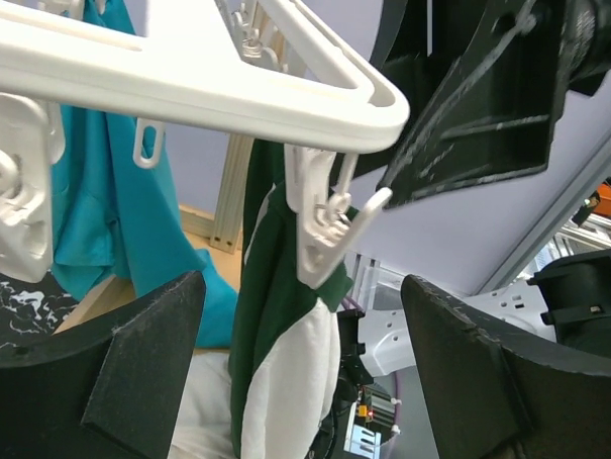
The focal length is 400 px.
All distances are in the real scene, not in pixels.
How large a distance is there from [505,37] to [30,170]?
17.0 cm

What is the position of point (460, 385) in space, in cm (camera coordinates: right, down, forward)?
(3.8, 3.8, 9.5)

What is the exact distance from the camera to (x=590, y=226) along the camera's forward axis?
3.538ft

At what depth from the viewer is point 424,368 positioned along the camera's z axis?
123 millimetres

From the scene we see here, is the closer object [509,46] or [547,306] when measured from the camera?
[509,46]

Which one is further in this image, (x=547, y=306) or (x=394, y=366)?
(x=394, y=366)

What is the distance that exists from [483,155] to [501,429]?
0.13 metres

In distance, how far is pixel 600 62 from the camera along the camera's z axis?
0.20m

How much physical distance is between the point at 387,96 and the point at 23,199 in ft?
0.37

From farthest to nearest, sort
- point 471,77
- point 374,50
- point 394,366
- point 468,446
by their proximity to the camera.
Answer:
1. point 394,366
2. point 374,50
3. point 471,77
4. point 468,446

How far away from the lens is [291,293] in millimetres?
228

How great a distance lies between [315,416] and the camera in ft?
0.91

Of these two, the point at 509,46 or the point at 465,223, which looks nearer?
the point at 509,46

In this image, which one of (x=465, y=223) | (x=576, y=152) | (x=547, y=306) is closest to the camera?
(x=547, y=306)

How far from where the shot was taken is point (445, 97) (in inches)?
6.15

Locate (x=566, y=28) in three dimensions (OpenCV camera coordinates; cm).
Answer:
(10.2, -7.9, 15.3)

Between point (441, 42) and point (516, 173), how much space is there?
8.0cm

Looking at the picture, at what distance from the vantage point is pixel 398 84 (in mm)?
204

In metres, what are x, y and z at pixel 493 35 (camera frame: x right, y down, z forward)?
(0.073, -0.075, 0.151)

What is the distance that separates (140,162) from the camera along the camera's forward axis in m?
0.29

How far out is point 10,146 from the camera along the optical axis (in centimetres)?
10.8

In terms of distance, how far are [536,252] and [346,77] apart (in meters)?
0.66

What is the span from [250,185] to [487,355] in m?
0.23
